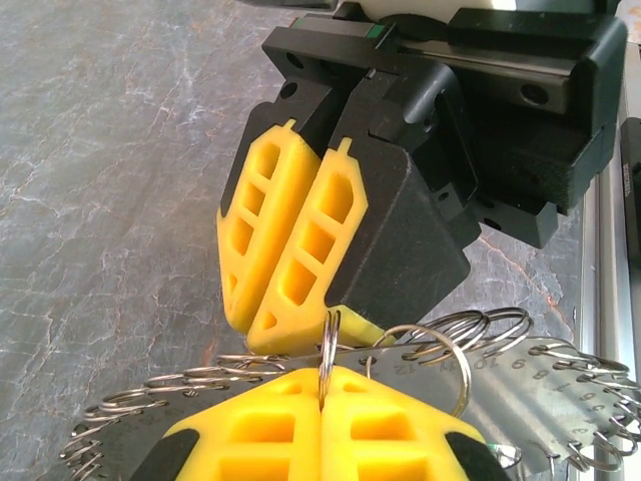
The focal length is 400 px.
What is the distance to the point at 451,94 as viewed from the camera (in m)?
0.087

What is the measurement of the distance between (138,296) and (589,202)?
13.56 inches

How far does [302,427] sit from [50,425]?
0.186 meters

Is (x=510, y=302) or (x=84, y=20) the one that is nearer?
(x=510, y=302)

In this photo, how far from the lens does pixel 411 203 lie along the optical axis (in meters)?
0.087

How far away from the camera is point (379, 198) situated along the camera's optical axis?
0.281 ft

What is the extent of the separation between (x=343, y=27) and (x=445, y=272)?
2.92 inches

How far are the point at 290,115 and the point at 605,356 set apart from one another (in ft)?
0.789

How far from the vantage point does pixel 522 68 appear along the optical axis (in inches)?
3.15

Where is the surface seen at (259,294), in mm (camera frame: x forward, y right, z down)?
(120, -17, 16)

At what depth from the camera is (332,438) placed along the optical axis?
6.2 centimetres

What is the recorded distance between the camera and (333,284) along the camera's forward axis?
0.092m

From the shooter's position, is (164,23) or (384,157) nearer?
(384,157)

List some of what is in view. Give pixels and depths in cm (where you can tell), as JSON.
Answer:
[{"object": "small yellow-headed key", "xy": [361, 326], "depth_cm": 9.6}, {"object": "keyring", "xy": [330, 346]}, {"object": "numbered metal strip", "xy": [546, 369], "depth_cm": 11.4}]

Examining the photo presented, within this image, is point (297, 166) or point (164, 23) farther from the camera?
point (164, 23)

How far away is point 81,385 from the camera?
7.96 inches

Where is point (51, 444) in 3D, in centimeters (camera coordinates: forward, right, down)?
(18.5, -12.5, 9.6)

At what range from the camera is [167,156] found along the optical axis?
317 mm
